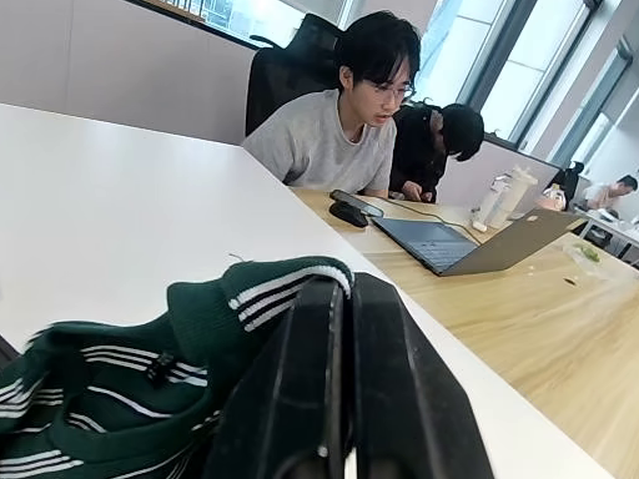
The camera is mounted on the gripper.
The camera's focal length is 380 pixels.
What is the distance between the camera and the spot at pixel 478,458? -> 52 mm
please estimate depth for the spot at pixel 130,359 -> 136 mm
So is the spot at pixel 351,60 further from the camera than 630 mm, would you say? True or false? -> true
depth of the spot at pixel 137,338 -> 131 mm
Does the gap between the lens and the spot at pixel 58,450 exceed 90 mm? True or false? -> true
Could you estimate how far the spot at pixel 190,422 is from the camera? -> 112 mm
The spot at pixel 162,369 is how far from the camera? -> 126 mm
